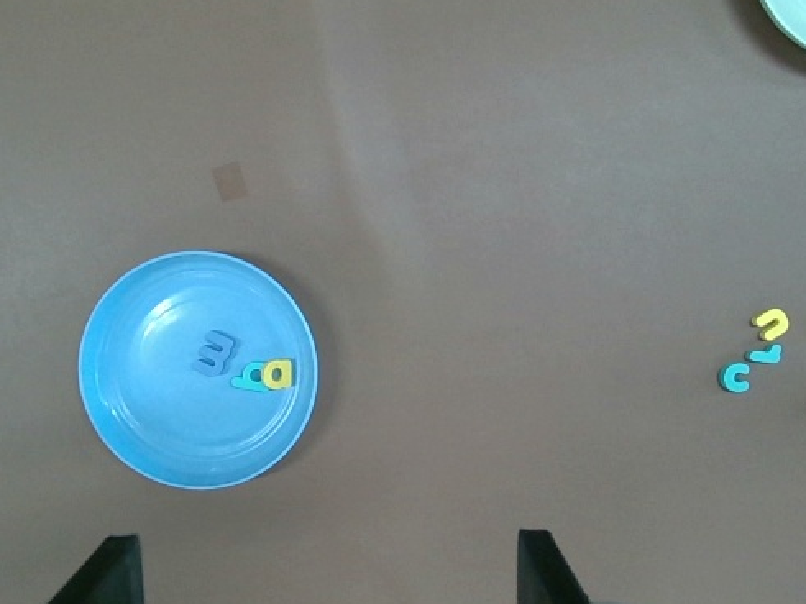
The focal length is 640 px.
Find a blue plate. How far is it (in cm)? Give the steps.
Position in the image: (194, 320)
Edge pixels: (79, 370), (317, 370)
Apparent size = 317 − 79 = 238 px
Real size ≈ 19.6 cm
Depth = focal length × real size ÷ apparent size = 640 × 19.6 ÷ 238 = 52.7 cm
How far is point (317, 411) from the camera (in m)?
0.55
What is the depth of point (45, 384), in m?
0.55
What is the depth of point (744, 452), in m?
0.55
